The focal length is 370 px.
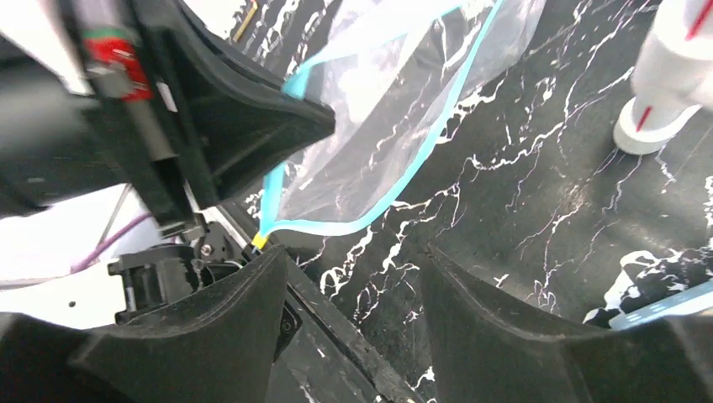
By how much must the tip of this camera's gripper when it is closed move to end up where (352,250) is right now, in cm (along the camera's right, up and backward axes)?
(-0.2, -2.6, -21.2)

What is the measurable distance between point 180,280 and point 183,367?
30.0 cm

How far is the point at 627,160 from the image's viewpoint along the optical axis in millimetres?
250

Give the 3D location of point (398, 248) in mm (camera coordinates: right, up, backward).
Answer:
(38, -40, -335)

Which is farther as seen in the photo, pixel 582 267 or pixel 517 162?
pixel 517 162

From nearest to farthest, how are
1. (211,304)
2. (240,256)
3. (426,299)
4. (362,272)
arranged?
1. (211,304)
2. (426,299)
3. (362,272)
4. (240,256)

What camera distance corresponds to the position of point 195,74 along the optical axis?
4.84 inches

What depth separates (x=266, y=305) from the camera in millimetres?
113

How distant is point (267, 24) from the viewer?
44.9 centimetres

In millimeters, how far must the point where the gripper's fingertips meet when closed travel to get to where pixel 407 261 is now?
190

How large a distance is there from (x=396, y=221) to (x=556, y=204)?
0.13 meters

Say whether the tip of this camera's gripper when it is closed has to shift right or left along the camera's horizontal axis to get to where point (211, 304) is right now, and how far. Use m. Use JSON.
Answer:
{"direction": "left", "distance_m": 0.032}

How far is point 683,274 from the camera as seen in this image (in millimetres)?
231

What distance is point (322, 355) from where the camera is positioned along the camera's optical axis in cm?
37.1

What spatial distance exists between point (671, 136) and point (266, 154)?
0.827 feet

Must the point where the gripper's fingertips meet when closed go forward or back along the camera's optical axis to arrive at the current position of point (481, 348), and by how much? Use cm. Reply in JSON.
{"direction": "back", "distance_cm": 7.5}

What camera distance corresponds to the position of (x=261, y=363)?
0.355 ft

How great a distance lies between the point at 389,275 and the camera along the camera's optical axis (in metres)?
0.34

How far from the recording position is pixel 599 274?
0.25 metres

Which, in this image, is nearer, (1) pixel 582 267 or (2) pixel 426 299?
(2) pixel 426 299

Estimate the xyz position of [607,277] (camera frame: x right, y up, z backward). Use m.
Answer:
(0.174, -0.050, -0.251)

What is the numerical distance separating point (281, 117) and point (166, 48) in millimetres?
45

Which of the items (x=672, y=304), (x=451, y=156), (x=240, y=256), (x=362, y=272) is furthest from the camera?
(x=240, y=256)

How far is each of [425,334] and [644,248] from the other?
0.17 m

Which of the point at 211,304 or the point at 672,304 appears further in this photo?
the point at 672,304

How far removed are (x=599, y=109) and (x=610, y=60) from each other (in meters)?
0.04

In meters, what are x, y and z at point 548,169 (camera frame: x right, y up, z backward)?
(0.146, 0.027, -0.276)
